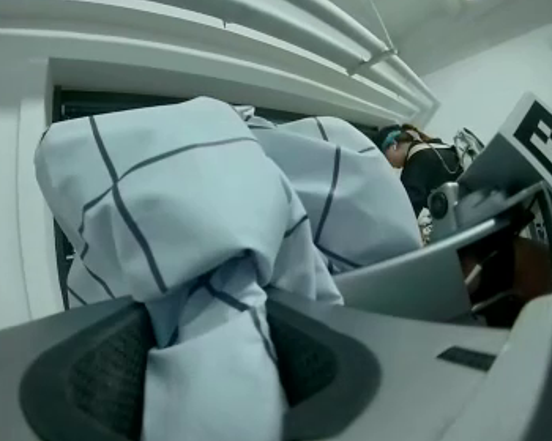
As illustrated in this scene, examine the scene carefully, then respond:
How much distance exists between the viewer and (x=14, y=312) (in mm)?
494

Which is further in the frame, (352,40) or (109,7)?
(352,40)

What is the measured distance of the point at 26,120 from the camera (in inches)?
18.86

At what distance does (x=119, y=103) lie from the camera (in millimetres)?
939

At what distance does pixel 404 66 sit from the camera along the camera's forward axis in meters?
1.84

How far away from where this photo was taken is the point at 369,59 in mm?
1587

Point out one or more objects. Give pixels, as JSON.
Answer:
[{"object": "tablecloth", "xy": [201, 378]}]

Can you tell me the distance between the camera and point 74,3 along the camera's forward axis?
1.516 ft

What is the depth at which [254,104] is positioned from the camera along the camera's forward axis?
5.198 feet

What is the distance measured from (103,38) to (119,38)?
0.247ft

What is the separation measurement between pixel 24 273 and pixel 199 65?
121.1cm

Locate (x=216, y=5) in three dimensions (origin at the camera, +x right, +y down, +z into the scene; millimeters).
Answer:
(-194, -916, 742)

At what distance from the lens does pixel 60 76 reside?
2.070 feet

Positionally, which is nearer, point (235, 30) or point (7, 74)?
point (7, 74)

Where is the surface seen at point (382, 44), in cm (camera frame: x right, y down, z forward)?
(84.5, -118.2, 143.9)

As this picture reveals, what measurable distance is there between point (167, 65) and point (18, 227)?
952 mm

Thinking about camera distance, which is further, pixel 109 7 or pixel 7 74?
pixel 109 7

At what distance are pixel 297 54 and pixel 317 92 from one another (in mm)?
400
